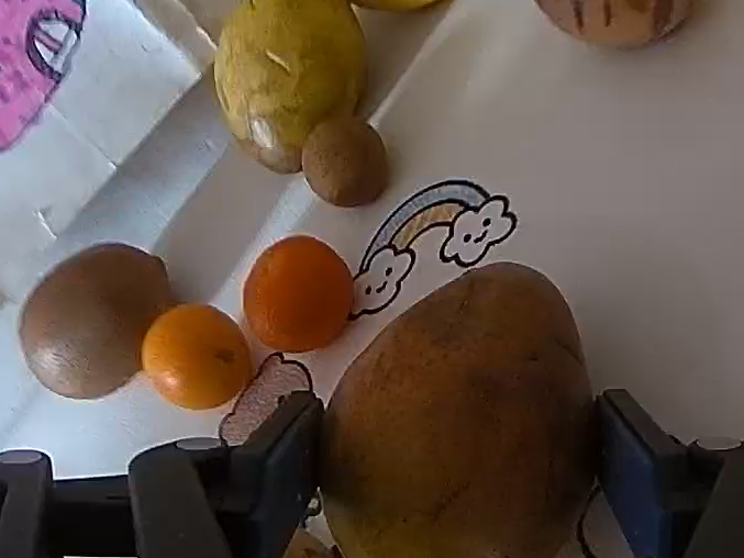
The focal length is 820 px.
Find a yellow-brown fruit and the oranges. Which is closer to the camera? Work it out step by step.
Yellow-brown fruit: pixel (461, 432), depth: about 11.7 cm
Oranges: pixel (295, 292), depth: about 22.2 cm
Compare the depths: 11.7 < 22.2
Closer to the camera: yellow-brown fruit
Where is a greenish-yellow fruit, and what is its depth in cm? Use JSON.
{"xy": [288, 66], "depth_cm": 26.0}
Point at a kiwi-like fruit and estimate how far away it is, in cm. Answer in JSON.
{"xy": [86, 322], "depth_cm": 25.7}
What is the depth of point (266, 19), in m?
0.26
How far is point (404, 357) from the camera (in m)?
0.12
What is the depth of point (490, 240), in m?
0.22
